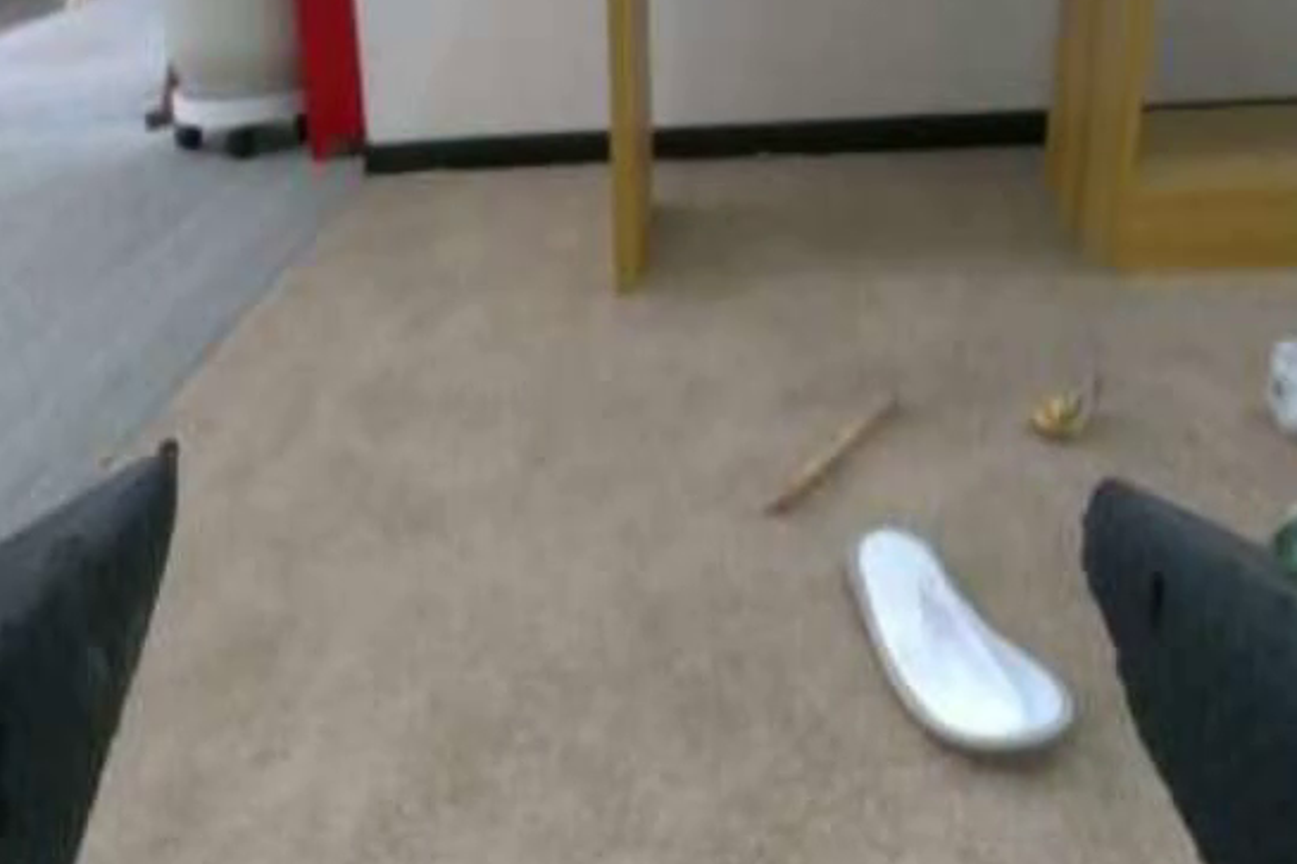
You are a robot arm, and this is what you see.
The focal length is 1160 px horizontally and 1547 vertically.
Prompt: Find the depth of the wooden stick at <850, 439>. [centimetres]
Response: Looks like 119.6 centimetres.

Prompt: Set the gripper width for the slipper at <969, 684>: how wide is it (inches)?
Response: I'd estimate 3.3 inches.

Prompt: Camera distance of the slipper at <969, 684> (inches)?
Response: 33.1 inches.

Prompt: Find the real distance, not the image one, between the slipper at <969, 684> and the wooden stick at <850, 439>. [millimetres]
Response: Somewhere around 386 millimetres.

